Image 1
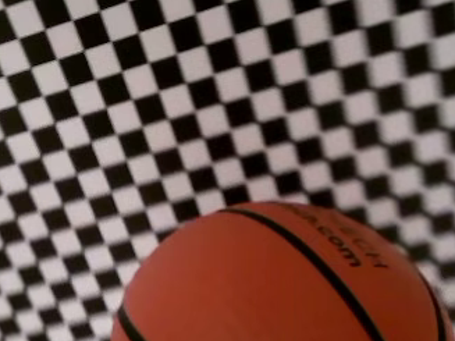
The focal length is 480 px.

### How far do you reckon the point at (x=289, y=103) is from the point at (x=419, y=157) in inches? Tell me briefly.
It comes to 1.4 inches.

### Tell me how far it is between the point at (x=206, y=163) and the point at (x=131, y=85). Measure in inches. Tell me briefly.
About 1.1 inches, straight-line.

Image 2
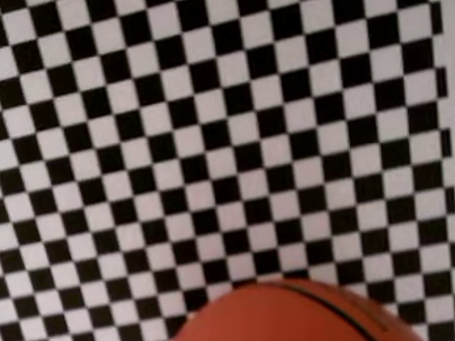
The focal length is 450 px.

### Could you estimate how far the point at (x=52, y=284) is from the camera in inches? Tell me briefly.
Roughly 4.7 inches.

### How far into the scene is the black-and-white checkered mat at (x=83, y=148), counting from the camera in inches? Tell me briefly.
Depth: 4.6 inches.

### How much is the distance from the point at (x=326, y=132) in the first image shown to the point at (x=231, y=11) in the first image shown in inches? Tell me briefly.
About 1.5 inches.

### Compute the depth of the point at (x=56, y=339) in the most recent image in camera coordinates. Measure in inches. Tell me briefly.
4.8 inches.

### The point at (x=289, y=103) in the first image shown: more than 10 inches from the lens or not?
no

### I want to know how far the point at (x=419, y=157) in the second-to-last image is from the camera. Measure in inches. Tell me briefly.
Close to 4.8 inches.

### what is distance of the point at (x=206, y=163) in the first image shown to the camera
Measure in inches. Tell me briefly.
That's 4.8 inches.

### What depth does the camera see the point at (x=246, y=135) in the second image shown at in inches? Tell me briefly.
Approximately 4.6 inches.

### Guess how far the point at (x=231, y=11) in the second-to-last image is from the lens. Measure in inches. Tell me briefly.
That's 4.3 inches.

